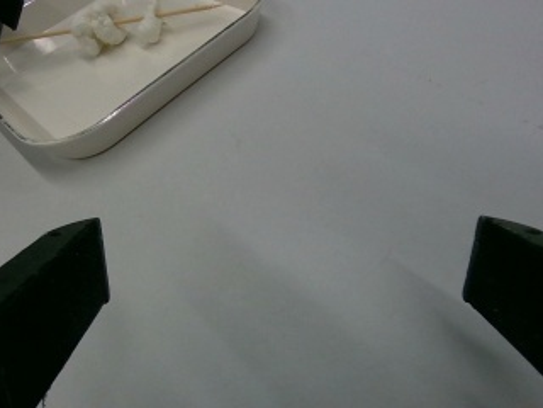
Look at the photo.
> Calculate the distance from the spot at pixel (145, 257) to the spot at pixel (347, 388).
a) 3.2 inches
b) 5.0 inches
a)
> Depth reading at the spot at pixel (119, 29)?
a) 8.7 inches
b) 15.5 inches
a)
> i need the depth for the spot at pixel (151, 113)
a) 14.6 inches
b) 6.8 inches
b)
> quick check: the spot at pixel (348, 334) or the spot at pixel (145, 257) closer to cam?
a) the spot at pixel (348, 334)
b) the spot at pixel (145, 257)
a)
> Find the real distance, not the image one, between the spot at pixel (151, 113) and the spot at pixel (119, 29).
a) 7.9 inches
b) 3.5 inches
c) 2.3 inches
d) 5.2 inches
b)
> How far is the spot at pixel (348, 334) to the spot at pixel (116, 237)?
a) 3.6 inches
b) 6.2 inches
a)
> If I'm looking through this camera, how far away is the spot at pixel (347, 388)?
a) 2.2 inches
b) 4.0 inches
b)
